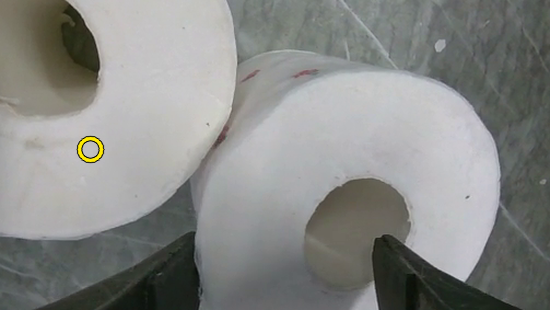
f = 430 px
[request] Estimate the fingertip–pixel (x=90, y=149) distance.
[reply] ~71mm
